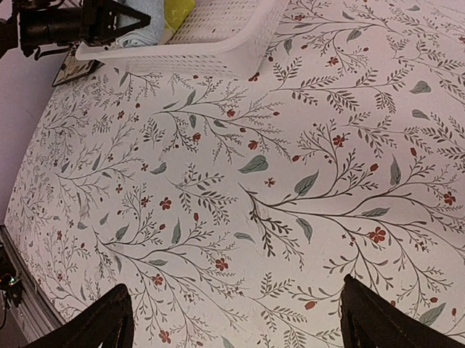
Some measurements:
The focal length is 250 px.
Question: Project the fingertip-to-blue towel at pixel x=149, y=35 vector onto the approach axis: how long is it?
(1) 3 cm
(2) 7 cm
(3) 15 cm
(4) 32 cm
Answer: 4

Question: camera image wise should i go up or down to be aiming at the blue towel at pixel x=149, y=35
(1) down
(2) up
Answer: 2

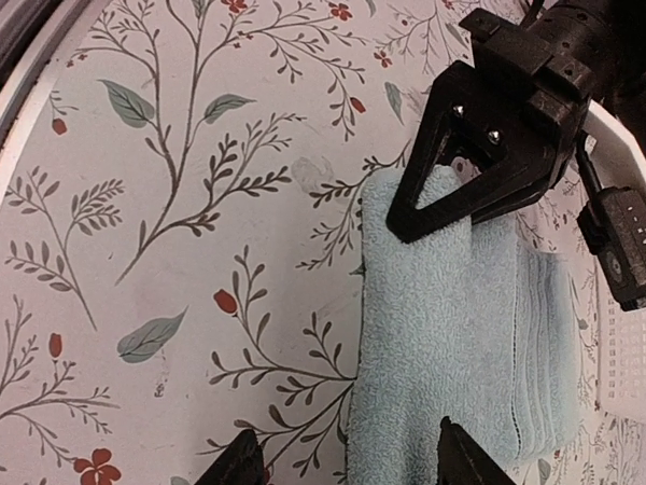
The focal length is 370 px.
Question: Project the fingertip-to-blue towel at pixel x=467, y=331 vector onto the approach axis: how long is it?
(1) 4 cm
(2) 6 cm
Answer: 2

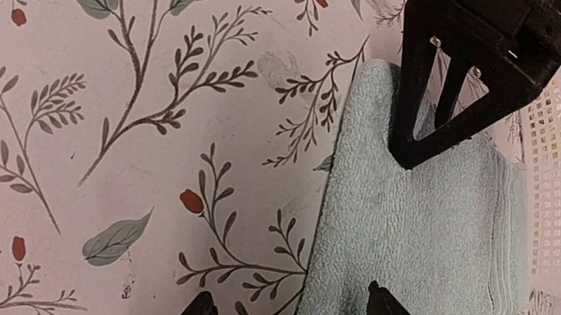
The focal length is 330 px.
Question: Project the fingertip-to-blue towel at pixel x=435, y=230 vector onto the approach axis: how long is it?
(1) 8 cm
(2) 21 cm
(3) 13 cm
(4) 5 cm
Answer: 1

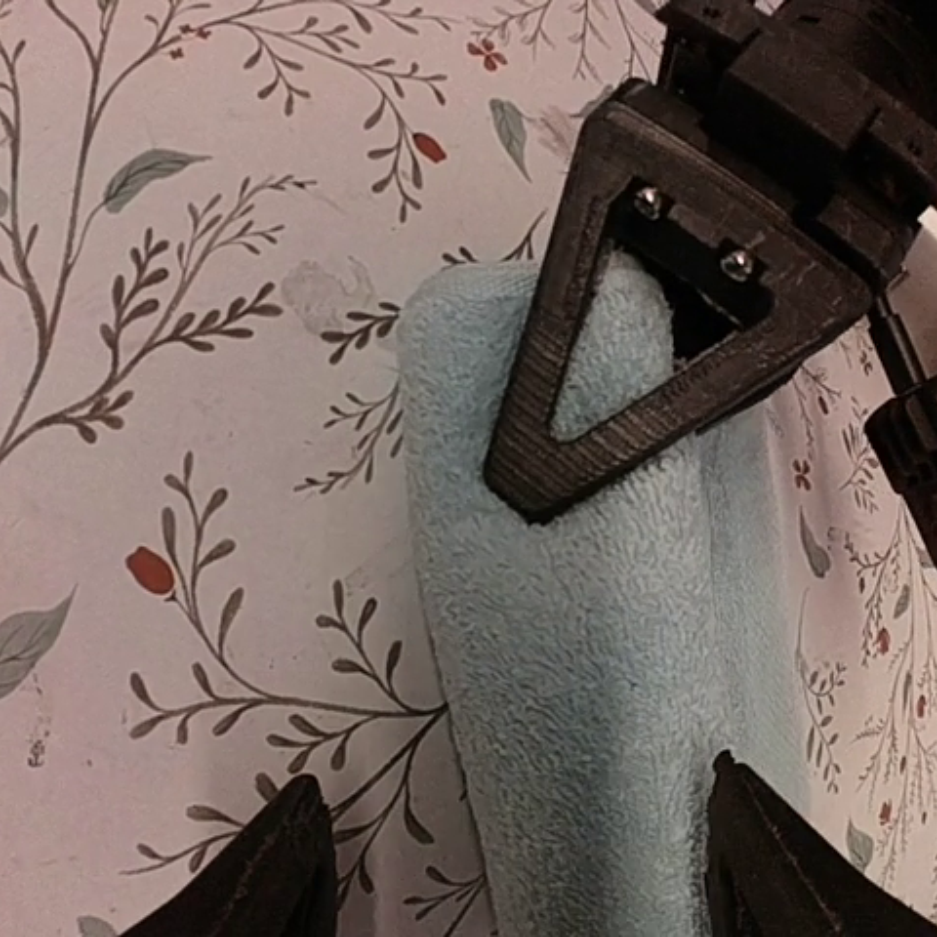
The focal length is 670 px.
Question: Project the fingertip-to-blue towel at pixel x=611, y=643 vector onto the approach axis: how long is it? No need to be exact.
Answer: 3 cm

